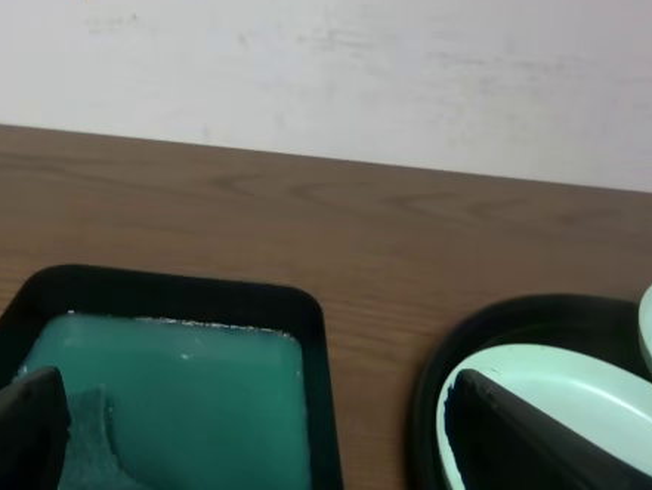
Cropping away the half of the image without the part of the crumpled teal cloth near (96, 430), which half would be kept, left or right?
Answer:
left
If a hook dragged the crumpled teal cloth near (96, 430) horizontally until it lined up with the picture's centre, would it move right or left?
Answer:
right
